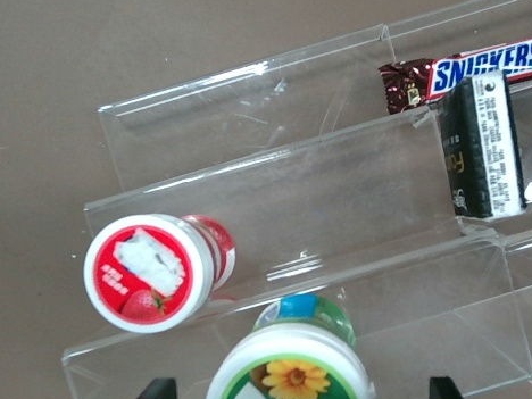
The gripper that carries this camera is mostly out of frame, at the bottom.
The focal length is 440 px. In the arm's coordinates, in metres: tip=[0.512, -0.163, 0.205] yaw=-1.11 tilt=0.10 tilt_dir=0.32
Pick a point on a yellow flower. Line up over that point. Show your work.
Yellow flower: pixel (294, 381)
Where the gripper would land: (305, 383)
Error right in the image ≈ -0.002 m
Error up in the image ≈ 0.008 m
Image right, in the arm's axes = (cos(yaw), sin(yaw)) = (cos(-1.11), sin(-1.11)) = (0.445, -0.896)
Image up, in the arm's axes = (-sin(yaw), cos(yaw)) = (0.896, 0.445)
Move = error right · image right + error up · image up = -0.002 · (0.445, -0.896) + 0.008 · (0.896, 0.445) = (0.006, 0.005) m
Target = tip + move = (0.512, -0.163) + (0.006, 0.005) = (0.518, -0.158) m
Length of the move = √(0.006² + 0.005²) = 0.008 m
Lined up to begin with (within 0.02 m)? 0.008 < 0.02, so yes
